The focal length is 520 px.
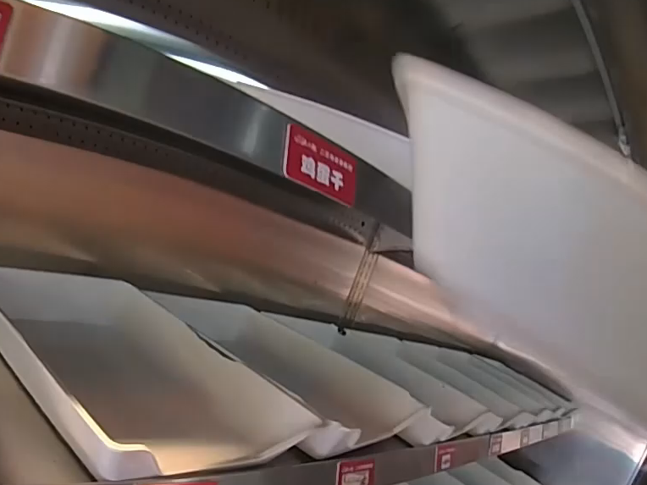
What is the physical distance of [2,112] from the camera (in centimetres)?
57.3

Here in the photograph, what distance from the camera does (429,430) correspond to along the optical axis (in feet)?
2.376

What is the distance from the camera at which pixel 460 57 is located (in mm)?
1255

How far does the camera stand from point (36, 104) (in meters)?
0.608
